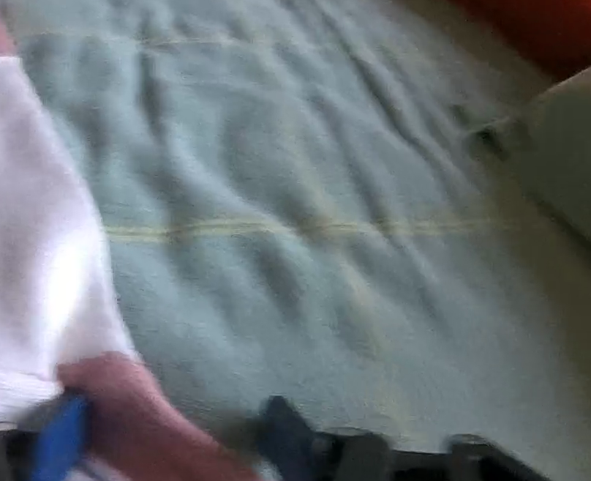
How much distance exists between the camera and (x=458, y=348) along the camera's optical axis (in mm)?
196

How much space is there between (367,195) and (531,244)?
8.7 cm

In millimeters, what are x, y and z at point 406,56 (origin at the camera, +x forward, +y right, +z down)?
(360, 81, -127)

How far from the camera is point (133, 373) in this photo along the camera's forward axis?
143 millimetres

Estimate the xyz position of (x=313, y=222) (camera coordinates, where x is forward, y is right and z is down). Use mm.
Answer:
(223, 7, -7)

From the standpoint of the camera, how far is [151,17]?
12.74 inches

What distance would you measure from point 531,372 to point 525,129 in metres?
0.17

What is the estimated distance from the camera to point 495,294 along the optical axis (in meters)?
0.22

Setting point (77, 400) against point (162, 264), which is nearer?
point (77, 400)

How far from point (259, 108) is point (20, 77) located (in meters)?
0.12

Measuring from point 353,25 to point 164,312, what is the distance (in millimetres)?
287

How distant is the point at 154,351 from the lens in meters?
0.16

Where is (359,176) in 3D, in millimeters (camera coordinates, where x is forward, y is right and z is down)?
(252, 30, -30)

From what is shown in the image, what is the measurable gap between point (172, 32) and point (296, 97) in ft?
0.31

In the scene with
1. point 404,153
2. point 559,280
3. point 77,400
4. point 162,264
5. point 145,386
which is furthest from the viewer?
point 404,153

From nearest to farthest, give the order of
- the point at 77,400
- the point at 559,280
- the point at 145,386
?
the point at 77,400, the point at 145,386, the point at 559,280

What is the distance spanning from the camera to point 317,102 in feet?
0.95

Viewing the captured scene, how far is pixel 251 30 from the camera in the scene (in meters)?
0.34

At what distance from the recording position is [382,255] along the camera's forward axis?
0.721ft

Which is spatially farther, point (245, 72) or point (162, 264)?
point (245, 72)

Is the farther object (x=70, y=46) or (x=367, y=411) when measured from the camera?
(x=70, y=46)

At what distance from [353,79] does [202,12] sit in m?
0.11

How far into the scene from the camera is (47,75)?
255 mm
